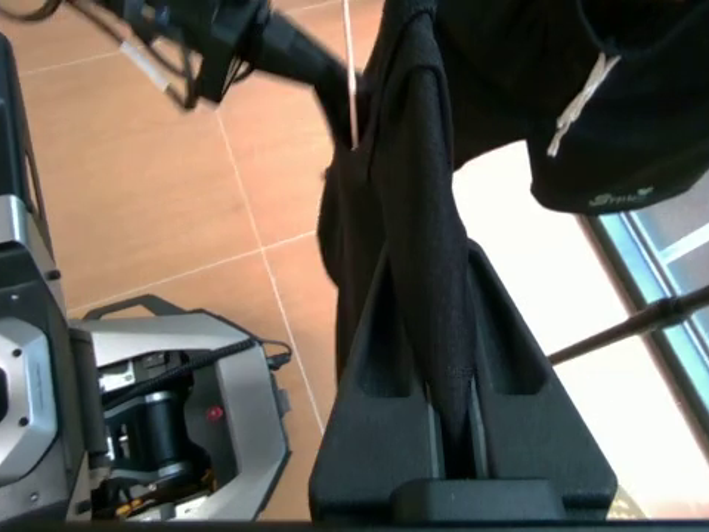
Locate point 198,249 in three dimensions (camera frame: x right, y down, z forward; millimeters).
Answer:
(-421, -46, 1328)

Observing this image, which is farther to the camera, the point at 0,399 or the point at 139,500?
the point at 139,500

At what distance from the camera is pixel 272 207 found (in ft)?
4.49

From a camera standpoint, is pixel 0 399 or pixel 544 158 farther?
pixel 544 158

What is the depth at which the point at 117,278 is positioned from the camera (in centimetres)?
129.9

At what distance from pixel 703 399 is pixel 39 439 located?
1.39 m

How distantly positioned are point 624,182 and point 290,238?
88.3 cm

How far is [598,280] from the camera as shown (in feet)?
4.18

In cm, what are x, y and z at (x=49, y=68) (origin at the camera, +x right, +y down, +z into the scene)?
(-92.0, -59.7, 150.5)

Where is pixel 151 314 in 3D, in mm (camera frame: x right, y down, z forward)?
(-440, 105, 1070)

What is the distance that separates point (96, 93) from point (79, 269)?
21.83 inches

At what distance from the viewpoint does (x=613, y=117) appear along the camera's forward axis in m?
0.55

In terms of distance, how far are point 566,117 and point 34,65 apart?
5.307 ft

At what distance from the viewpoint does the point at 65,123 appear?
1.45 metres

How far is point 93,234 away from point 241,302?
0.45 m

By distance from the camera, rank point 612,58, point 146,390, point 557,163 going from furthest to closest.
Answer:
point 146,390
point 557,163
point 612,58

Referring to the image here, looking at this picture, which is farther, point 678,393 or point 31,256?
point 678,393

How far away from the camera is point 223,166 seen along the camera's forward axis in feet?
4.62

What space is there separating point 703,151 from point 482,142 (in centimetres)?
29.7

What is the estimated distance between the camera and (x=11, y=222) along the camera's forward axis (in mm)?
468

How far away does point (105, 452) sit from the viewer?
1.755 ft

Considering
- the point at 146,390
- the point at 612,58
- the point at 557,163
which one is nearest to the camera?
the point at 612,58

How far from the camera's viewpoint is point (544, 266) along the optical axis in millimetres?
1289
